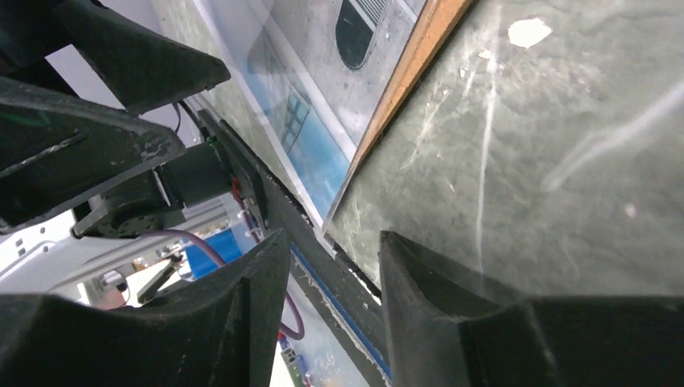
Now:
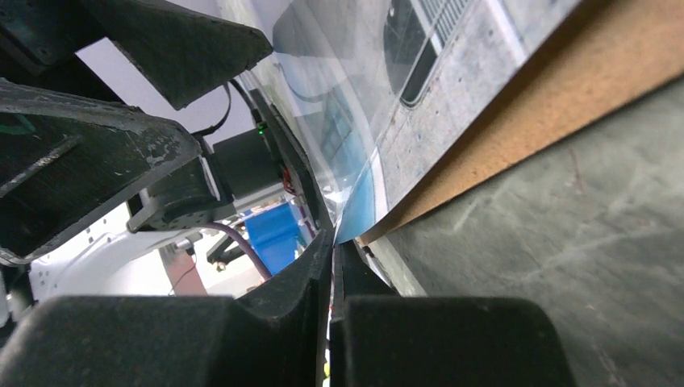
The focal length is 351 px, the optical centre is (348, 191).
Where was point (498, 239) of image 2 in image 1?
[396, 143]
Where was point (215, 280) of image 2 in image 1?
hidden
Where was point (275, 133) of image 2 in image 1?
[225, 144]
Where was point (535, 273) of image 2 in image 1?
[415, 153]
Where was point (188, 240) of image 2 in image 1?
[120, 274]
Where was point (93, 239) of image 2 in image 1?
[26, 251]
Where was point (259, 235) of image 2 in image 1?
[199, 264]
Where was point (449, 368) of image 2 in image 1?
on the gripper
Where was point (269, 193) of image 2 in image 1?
[219, 202]
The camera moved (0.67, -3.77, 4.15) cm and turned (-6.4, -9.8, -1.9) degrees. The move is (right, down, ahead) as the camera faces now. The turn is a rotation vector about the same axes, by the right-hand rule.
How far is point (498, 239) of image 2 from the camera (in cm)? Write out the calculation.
Match in image 1: (396, 143)
Lens distortion: small
With the camera's turn undone = (396, 143) rotated by (6.4, 9.8, 1.9) degrees = (464, 102)
Disparity in y = 102 - 239 = -137 px
Pixels from centre = 102 - 191 = -89 px
Depth = (focal length * move down - pixels from centre * move ahead) / disparity = (351 * (-3.77) - (-89) * 4.15) / (-137) = (-1323.27 - (-369.35)) / (-137) = -953.92 / (-137) = 7.0 cm
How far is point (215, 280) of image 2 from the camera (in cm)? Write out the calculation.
Match in image 1: hidden, so can't triangulate
Depth ≈ 132.8 cm
